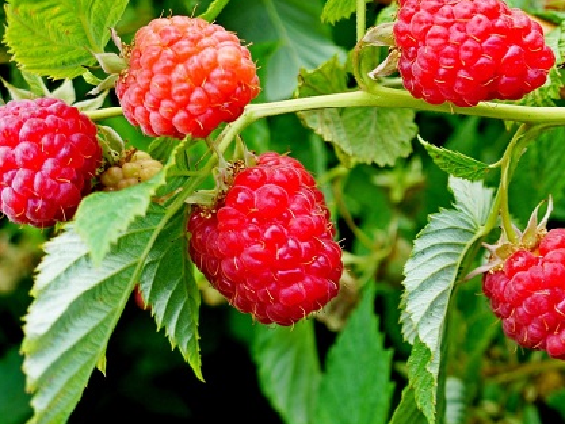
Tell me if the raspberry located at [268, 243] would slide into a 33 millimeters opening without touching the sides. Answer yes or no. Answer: Yes.
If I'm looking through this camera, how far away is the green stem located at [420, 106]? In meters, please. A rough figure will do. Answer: 0.23 meters.
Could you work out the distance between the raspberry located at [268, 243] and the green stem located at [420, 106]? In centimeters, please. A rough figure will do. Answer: 3 centimeters.
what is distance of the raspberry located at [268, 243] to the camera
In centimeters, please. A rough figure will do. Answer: 22 centimeters.
